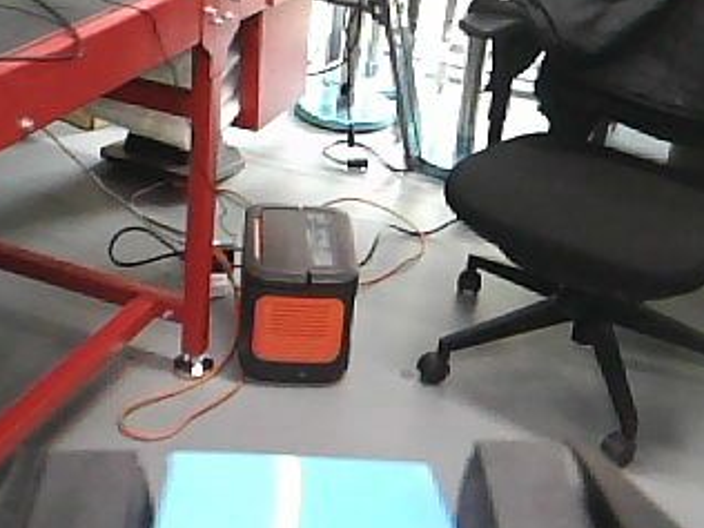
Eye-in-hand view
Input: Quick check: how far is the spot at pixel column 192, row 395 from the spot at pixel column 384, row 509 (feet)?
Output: ~6.5 feet
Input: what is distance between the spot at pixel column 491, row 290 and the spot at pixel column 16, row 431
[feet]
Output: ~3.8 feet
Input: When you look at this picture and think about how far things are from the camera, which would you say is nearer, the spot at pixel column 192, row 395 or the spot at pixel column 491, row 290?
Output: the spot at pixel column 192, row 395
